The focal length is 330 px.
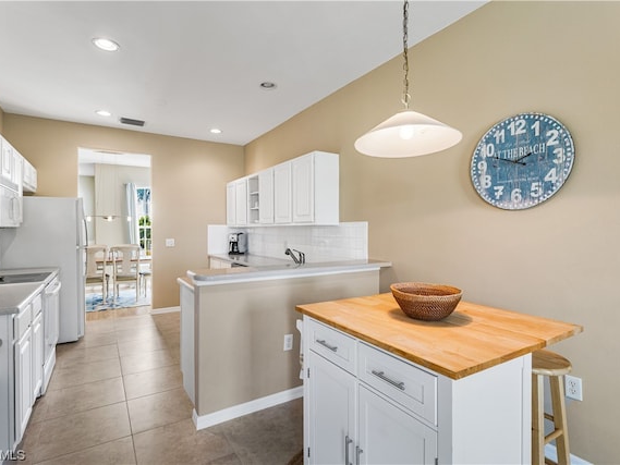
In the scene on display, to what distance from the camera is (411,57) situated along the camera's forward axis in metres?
2.60

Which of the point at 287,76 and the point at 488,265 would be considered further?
the point at 287,76

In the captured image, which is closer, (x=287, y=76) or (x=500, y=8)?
(x=500, y=8)

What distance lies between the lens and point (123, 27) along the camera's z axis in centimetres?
227

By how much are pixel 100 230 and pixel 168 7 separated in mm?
6848

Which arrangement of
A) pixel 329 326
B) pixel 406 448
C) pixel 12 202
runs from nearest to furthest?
pixel 406 448, pixel 329 326, pixel 12 202

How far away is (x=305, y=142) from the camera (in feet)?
12.9

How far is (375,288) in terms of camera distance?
2.82 metres

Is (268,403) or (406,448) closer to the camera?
(406,448)

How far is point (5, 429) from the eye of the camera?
171 centimetres

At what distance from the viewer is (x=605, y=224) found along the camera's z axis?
163cm

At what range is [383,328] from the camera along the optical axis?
4.36ft

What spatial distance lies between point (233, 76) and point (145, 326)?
10.9ft

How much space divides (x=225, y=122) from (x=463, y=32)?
3.01 m

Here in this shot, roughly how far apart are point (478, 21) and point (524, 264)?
5.22ft

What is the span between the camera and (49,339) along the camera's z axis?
280 cm

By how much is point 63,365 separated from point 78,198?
1764 millimetres

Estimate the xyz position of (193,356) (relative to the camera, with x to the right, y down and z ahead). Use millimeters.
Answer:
(-815, 867, 2253)

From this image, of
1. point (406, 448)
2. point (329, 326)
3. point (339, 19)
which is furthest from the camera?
point (339, 19)

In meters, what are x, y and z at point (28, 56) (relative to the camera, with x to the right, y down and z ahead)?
(-2.30, -1.44, 2.60)

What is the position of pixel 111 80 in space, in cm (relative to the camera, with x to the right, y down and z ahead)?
(-188, -144, 303)

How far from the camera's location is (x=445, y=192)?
7.75ft

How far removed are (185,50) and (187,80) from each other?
54 cm
